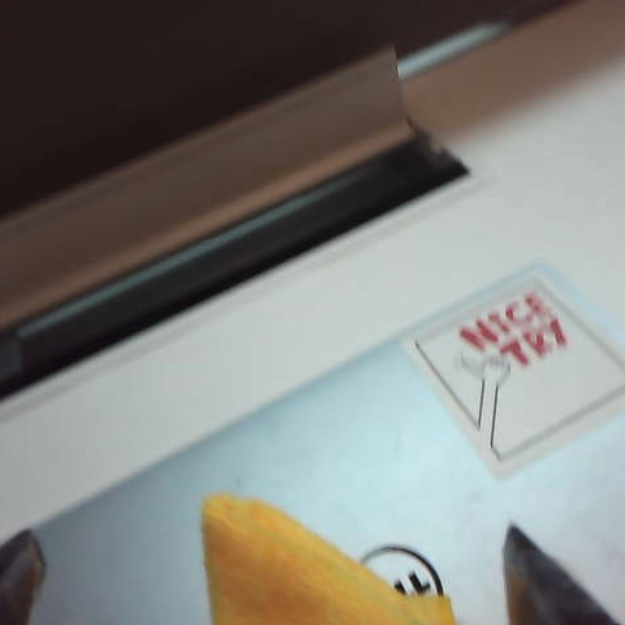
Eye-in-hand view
(1) Any idea how wide the sticker located at 527,374 is, in cm? Just the number.
Solution: 8.6
(2) Please give distance of the sticker located at 527,374 from the yellow rag located at 276,573. Give it in cm. Just the number.
Solution: 15.9
